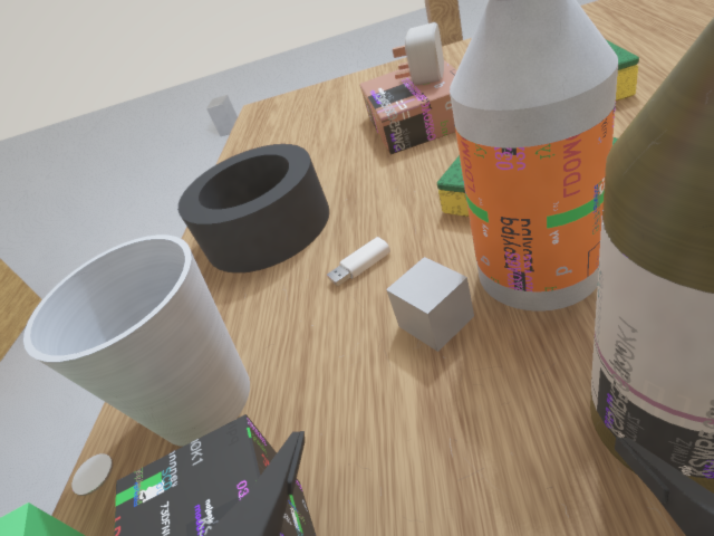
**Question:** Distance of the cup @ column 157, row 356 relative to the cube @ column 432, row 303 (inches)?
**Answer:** 5.2 inches

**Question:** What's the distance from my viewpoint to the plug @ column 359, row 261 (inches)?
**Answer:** 12.4 inches

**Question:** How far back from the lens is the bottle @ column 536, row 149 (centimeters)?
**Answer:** 19.2 centimeters

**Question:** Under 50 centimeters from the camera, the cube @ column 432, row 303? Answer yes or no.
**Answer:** yes

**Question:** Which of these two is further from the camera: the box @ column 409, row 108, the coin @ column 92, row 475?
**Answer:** the box

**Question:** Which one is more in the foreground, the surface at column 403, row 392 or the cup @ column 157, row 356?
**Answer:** the cup @ column 157, row 356

